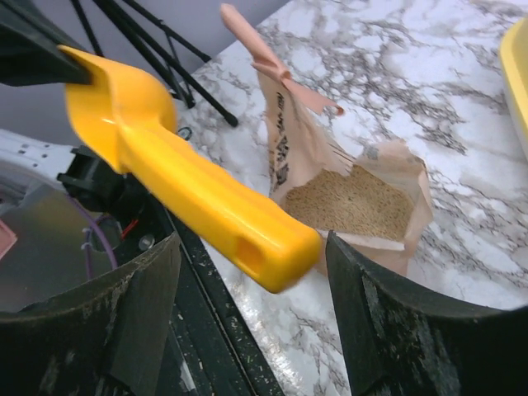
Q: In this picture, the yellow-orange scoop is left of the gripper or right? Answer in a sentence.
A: The side of the gripper that the yellow-orange scoop is on is the left.
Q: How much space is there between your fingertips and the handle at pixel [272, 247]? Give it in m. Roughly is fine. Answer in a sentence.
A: The handle at pixel [272, 247] sits 0.05 m from the gripper's fingertips.
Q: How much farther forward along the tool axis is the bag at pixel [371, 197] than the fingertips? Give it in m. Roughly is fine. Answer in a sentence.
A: The fingertips would come level with the bag at pixel [371, 197] after a forward move of 0.15 m.
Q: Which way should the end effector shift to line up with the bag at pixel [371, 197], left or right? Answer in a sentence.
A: Horizontally, the bag at pixel [371, 197] is offset from the gripper to the right.
